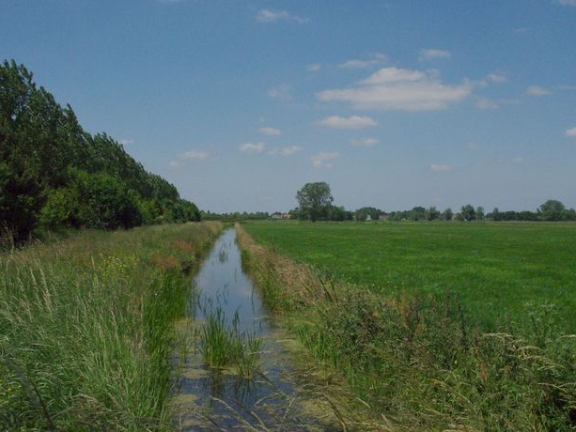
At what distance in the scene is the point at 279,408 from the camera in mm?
6972

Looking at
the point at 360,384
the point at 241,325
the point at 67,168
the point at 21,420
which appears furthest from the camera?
the point at 67,168

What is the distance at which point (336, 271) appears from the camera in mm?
19298

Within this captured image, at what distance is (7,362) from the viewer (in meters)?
5.06

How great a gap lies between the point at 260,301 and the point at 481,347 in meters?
10.8

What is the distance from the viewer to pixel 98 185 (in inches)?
1569

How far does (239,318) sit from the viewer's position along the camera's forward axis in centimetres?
1368

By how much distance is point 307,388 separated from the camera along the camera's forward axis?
26.2 ft

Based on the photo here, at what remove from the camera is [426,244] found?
39.2 meters

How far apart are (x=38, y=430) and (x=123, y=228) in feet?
125

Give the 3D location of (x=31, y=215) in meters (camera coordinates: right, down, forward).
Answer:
(-9.92, -0.02, 20.74)

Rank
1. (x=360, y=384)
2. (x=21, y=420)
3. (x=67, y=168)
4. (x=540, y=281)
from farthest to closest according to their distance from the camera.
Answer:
(x=67, y=168) > (x=540, y=281) > (x=360, y=384) > (x=21, y=420)

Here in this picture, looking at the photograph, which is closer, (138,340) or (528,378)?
(528,378)

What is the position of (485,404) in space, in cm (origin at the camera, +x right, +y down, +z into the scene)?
(197, 188, 536)

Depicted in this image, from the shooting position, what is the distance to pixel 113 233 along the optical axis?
2730 centimetres

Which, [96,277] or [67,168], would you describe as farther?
[67,168]

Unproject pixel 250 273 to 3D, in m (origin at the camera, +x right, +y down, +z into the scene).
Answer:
(-1.70, 2.62, 24.33)

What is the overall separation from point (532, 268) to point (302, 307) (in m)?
13.6

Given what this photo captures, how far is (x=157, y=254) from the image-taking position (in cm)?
1967

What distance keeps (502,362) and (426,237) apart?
156ft

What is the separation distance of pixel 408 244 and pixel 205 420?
113 ft

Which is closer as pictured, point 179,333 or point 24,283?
point 24,283

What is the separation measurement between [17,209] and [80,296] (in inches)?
540
